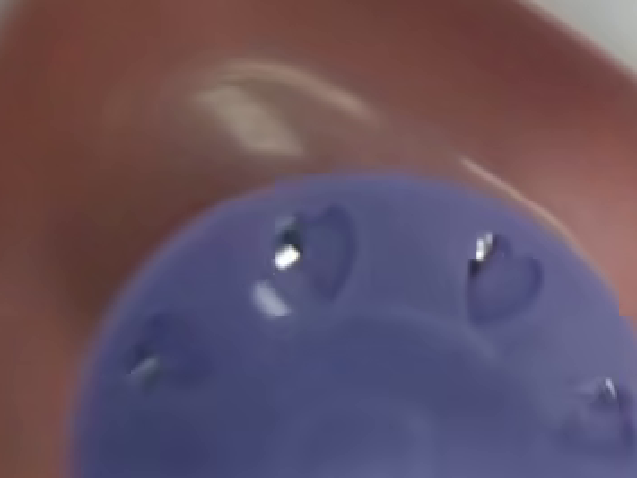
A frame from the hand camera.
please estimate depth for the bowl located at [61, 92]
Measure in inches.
7.3 inches
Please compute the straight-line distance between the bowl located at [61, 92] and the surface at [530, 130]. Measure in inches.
3.2 inches
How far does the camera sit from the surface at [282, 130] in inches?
7.4 inches
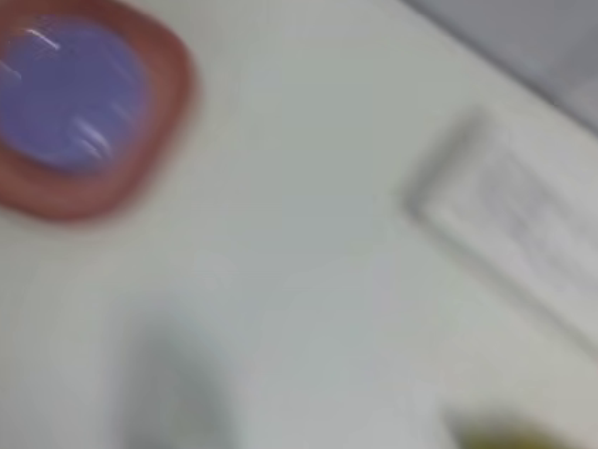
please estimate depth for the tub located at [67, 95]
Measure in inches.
17.8 inches
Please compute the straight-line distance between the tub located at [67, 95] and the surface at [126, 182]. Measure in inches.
2.2 inches
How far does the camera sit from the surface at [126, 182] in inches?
18.4 inches
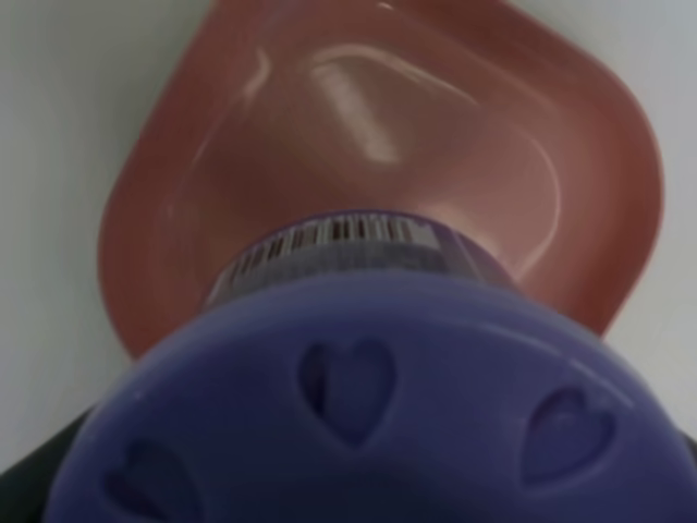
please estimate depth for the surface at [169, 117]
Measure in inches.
7.7 inches
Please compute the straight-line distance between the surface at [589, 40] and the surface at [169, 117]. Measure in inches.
4.9 inches
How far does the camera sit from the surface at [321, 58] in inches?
7.6 inches
